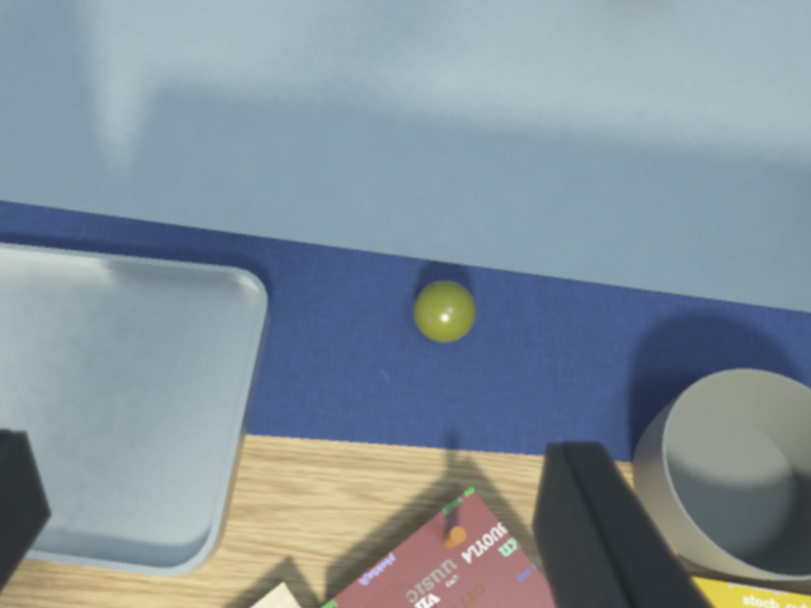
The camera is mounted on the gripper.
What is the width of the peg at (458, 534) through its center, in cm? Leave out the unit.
0.9
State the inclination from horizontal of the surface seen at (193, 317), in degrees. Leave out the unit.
0
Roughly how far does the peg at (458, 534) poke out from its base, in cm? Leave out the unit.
4.4
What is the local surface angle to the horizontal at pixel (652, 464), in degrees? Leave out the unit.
87
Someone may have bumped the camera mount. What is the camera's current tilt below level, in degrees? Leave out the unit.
64
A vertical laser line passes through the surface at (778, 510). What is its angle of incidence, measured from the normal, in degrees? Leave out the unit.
0
